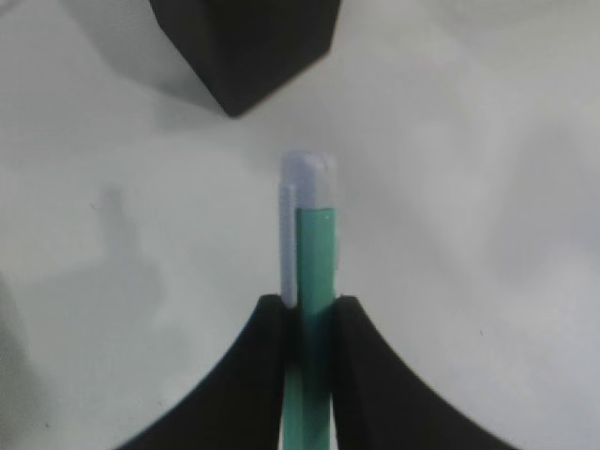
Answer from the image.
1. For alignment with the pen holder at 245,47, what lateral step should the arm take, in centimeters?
2.7 centimeters left, more or less.
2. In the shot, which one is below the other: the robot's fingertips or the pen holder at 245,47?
The robot's fingertips appear below the pen holder at 245,47 in the shot.
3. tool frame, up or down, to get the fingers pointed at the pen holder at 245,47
The gripper should go up.
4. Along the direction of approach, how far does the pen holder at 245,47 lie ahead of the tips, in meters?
Approx. 0.108 meters.
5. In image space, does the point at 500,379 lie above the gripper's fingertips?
No.
